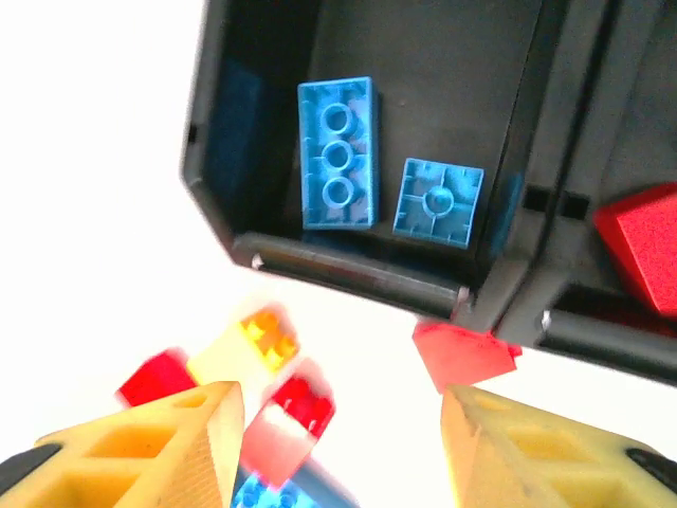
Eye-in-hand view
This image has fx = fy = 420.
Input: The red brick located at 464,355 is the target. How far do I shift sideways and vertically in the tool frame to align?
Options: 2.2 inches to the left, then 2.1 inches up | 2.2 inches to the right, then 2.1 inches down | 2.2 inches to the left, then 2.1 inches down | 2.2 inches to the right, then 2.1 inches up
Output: 2.2 inches to the right, then 2.1 inches down
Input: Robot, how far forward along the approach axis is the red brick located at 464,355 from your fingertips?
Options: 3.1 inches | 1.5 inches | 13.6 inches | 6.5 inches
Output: 3.1 inches
